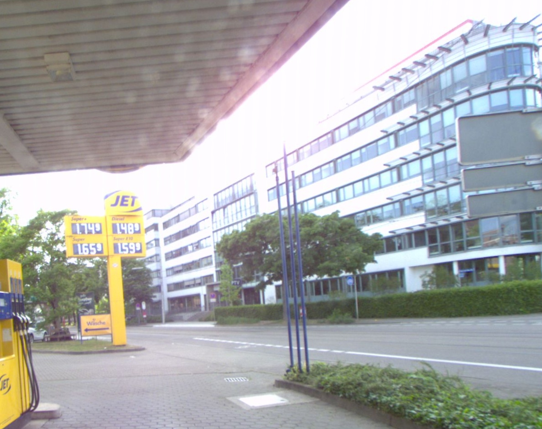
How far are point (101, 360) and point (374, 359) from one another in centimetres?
1003

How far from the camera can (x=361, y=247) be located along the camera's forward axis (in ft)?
109

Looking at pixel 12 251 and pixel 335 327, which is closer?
pixel 12 251

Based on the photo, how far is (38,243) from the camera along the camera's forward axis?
23.8 meters

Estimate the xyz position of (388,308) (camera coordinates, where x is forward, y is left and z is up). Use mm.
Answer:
(33274, -8197, -6991)

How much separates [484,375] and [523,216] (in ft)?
15.7

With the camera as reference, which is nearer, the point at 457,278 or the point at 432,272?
the point at 457,278

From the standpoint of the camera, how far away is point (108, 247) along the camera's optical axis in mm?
19613

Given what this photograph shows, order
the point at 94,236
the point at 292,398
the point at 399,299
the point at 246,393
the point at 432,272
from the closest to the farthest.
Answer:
the point at 292,398, the point at 246,393, the point at 94,236, the point at 399,299, the point at 432,272

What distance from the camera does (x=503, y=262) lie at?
37414mm

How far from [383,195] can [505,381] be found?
35706 mm

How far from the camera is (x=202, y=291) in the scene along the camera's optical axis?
6954 cm

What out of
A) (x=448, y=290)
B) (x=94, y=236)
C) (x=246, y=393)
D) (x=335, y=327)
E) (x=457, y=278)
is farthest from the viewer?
(x=457, y=278)

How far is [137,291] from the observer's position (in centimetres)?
6030

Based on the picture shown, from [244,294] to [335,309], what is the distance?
2570cm

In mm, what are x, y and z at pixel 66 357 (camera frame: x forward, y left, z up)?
(15865, 8704, -5988)

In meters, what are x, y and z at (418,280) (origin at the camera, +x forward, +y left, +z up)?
(42.10, -12.50, -6.24)

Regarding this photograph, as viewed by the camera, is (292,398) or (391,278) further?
(391,278)

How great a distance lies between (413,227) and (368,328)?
1766cm

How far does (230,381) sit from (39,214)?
790 inches

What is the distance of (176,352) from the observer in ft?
57.0

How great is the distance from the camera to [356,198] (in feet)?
155

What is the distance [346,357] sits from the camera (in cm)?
1433
